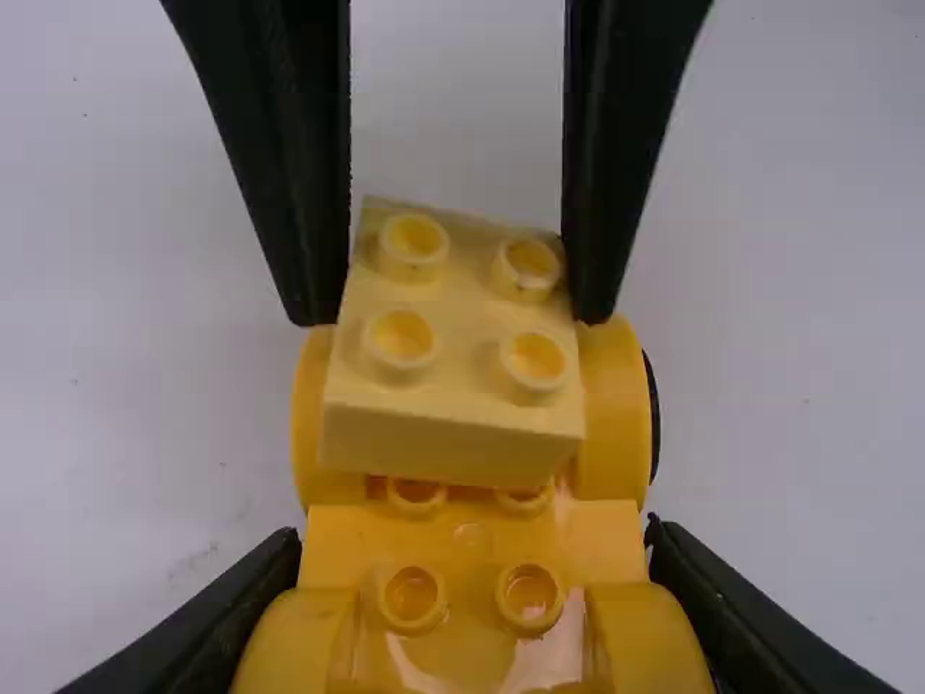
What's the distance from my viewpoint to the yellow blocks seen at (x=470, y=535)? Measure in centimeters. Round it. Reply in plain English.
In this image, the depth of the yellow blocks seen at (x=470, y=535) is roughly 8 centimetres.
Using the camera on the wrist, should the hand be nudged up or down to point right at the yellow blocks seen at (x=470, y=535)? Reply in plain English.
Pointing the TCP at the yellow blocks seen at (x=470, y=535) means moving it in the image up.
